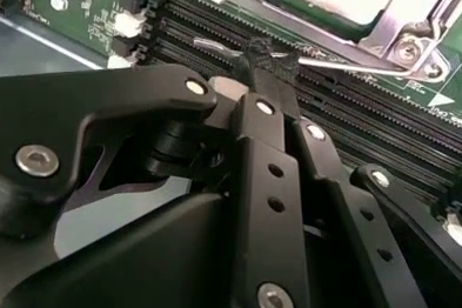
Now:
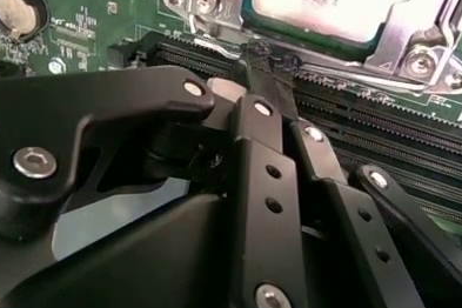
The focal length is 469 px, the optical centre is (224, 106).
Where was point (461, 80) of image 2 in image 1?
[438, 71]
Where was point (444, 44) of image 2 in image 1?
[431, 36]
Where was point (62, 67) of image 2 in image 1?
[64, 4]
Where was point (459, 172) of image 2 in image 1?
[420, 151]
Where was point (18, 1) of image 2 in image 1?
out of view
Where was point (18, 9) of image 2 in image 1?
out of view
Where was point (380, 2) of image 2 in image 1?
out of view
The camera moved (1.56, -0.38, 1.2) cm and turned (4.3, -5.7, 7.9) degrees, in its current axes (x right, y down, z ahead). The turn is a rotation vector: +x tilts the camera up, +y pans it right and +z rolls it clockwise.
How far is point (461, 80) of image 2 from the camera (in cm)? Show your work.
In image 1: (438, 71)
Lens distortion: small
Without the rotation = (438, 71) rotated by (-4.3, 5.7, -7.9) degrees = (491, 72)
Parallax in x = 491 − 461 = 30 px
Pixels from centre = 491 − 224 = 267 px
Depth = (focal length × move right − pixels from centre × move ahead) ÷ parallax = (469 × 1.56 − 267 × 1.2) ÷ 30 = (731.64 − 320.4) ÷ 30 = 411.24 ÷ 30 = 13.7 cm
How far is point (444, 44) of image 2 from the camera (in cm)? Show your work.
In image 1: (431, 36)
Lens distortion: small
Without the rotation = (431, 36) rotated by (-4.3, 5.7, -7.9) degrees = (477, 37)
Parallax in x = 477 − 444 = 33 px
Pixels from centre = 477 − 224 = 253 px
Depth = (focal length × move right − pixels from centre × move ahead) ÷ parallax = (469 × 1.56 − 253 × 1.2) ÷ 33 = (731.64 − 303.6) ÷ 33 = 428.04 ÷ 33 = 13.0 cm
